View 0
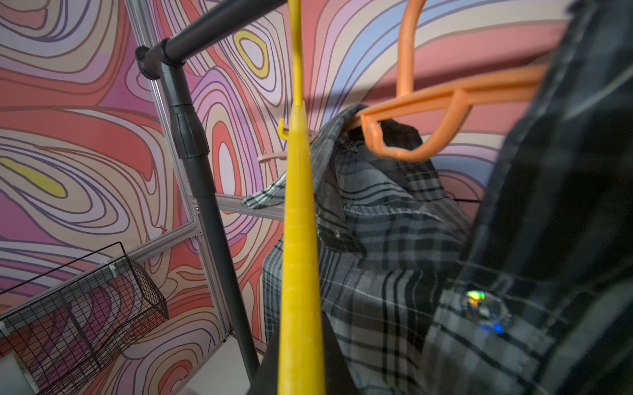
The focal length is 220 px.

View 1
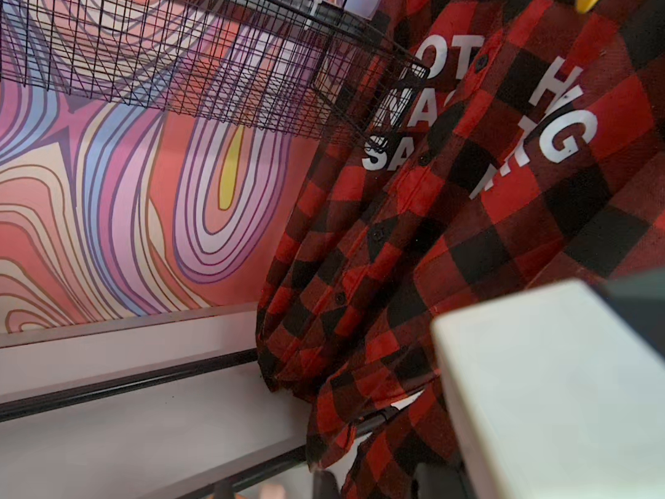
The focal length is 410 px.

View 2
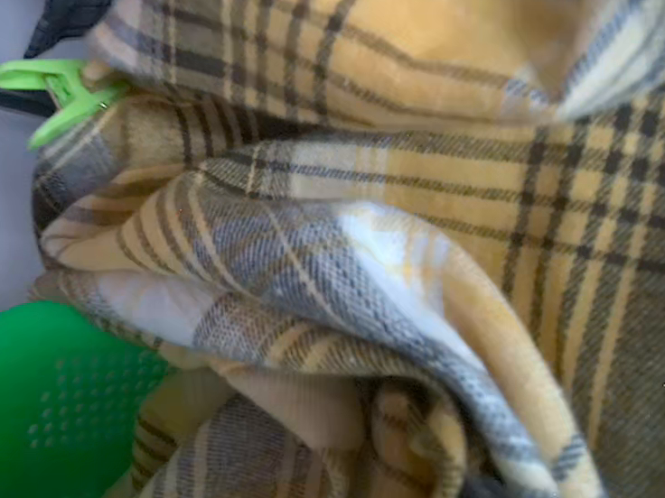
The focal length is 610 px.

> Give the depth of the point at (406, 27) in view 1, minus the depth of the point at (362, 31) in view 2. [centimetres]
37.2
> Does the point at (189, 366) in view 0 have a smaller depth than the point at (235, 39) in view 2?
no
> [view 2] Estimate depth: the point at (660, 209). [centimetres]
14.0
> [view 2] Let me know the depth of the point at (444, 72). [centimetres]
12.9
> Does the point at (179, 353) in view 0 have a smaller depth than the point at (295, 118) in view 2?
no
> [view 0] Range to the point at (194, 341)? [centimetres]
69.8
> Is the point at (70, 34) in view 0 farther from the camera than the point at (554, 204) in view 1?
yes
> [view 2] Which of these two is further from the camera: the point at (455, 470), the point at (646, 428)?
point at (646, 428)
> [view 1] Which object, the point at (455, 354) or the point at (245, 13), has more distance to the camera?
point at (245, 13)
